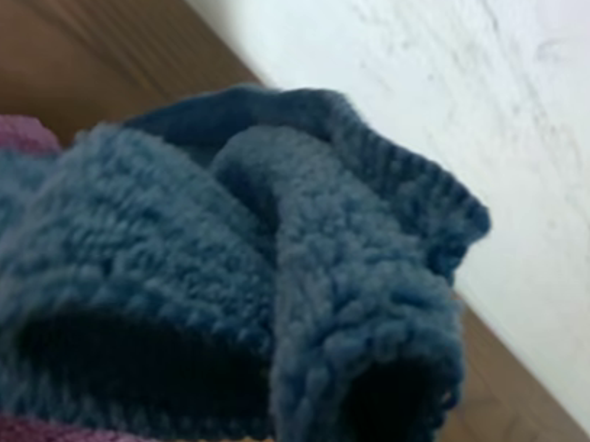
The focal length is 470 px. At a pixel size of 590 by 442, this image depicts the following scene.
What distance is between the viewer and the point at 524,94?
29.3 centimetres

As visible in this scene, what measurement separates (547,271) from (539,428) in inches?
13.49

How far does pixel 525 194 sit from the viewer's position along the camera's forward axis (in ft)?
1.207

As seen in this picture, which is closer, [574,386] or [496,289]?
[496,289]

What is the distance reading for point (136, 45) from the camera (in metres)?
0.274

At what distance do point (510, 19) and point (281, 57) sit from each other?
0.152 meters

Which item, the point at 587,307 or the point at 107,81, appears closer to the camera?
the point at 107,81

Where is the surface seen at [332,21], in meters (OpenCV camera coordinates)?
(0.025, -0.127, 0.303)

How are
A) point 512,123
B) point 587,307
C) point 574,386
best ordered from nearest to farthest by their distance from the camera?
point 512,123, point 587,307, point 574,386

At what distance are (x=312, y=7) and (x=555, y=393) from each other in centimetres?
71.5

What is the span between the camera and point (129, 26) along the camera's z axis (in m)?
0.272

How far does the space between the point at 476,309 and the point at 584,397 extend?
0.346m

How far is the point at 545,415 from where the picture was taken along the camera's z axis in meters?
0.661

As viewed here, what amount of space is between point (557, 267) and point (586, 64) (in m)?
0.239

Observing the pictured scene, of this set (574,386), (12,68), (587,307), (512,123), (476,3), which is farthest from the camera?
(574,386)

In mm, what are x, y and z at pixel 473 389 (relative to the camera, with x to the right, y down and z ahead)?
(203, 192, 509)

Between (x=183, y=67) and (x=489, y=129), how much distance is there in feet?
0.687

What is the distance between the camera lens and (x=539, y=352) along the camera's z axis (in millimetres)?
606

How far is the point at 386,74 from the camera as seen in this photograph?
0.321 metres

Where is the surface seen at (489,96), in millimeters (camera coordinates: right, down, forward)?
(130, -84, 304)

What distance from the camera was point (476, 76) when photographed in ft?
0.970

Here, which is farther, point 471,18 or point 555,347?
point 555,347

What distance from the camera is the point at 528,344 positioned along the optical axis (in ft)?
1.949
